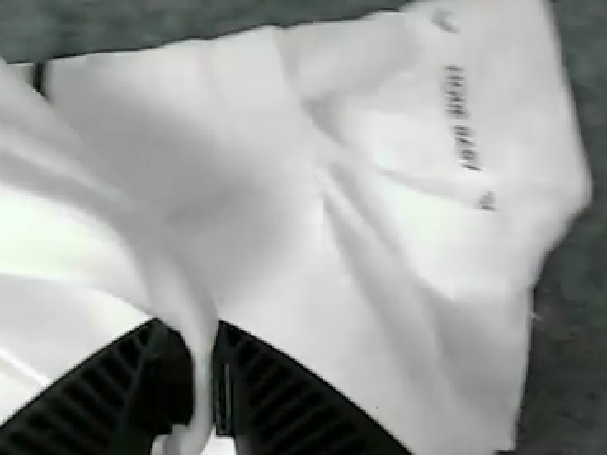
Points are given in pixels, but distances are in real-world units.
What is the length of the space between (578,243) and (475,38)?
6.4cm

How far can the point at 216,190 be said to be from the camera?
0.18 meters

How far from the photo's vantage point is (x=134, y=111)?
0.580 ft

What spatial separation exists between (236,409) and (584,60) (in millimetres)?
131

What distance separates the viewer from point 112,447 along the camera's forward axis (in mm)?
95

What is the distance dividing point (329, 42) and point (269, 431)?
106mm

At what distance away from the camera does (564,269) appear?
210 mm

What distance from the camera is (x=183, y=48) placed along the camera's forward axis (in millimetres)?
179

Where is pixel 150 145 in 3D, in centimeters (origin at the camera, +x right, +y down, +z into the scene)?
(-3.7, -2.0, 17.8)

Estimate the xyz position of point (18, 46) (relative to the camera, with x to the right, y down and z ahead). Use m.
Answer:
(-0.071, -0.045, 0.181)

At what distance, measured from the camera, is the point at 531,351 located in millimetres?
218

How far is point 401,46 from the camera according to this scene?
180 mm

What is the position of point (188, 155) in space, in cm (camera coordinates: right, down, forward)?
(-2.7, -1.7, 17.8)

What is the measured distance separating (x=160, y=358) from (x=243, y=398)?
1.7 cm

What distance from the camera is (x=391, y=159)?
0.18m

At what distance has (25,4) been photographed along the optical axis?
178mm

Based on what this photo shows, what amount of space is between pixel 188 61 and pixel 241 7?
0.02 meters
